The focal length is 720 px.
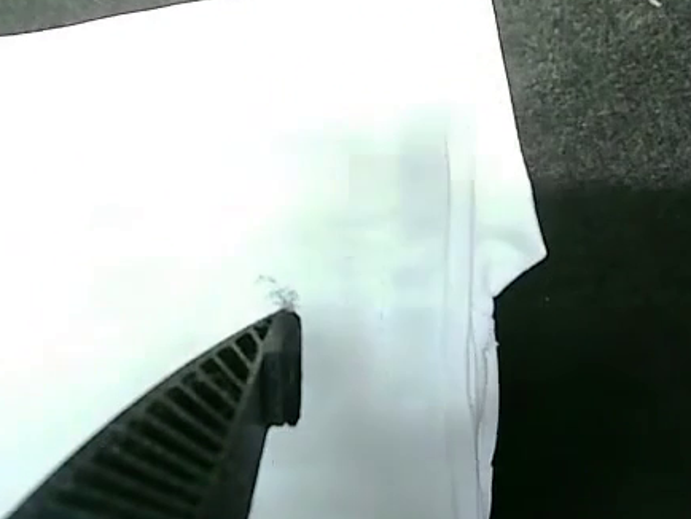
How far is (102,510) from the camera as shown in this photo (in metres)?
0.086

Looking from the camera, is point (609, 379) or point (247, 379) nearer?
point (247, 379)

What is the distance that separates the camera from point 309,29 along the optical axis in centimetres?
14.3

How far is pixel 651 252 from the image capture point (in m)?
0.164

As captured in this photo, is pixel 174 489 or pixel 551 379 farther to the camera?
pixel 551 379

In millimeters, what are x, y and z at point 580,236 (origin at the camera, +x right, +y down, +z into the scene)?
(52, -5, 163)

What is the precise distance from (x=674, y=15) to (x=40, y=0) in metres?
0.126

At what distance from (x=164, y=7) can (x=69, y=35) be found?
2.1 centimetres

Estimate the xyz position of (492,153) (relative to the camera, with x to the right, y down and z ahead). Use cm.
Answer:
(3.0, -2.1, 14.7)

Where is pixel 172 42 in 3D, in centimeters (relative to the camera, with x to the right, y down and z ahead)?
(-3.5, -4.5, 14.5)

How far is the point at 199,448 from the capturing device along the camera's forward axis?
10.0 cm

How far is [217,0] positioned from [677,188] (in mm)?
104

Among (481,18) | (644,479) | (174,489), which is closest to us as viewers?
(174,489)

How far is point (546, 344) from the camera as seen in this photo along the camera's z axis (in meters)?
0.176

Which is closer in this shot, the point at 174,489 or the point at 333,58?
the point at 174,489

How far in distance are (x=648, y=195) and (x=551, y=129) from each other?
0.026 m

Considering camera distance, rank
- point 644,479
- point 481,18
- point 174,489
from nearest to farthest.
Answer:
point 174,489
point 481,18
point 644,479

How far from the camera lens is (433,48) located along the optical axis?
0.143 m

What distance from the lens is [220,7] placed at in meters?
0.142

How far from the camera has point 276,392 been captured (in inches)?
4.89

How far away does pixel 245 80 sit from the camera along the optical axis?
14.5 cm

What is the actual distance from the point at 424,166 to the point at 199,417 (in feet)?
0.216

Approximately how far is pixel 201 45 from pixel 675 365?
0.131 meters
